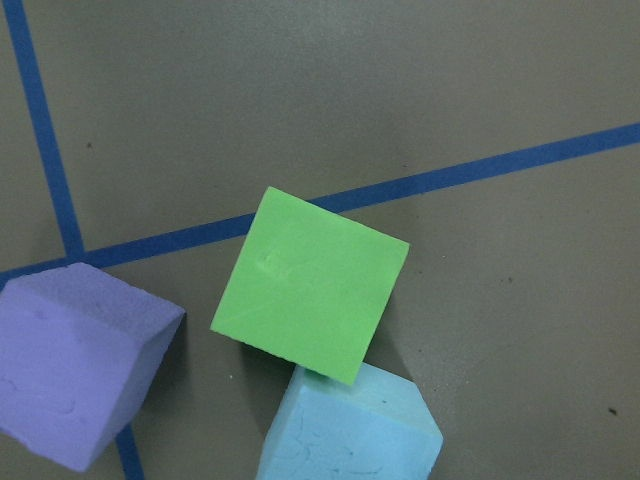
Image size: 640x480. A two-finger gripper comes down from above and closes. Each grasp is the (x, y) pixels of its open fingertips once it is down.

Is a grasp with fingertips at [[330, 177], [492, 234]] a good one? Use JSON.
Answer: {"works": false, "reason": "slips"}

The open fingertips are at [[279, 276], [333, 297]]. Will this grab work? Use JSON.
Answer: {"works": false, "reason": "too_narrow"}

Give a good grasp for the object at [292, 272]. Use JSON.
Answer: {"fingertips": [[225, 240], [395, 309]]}

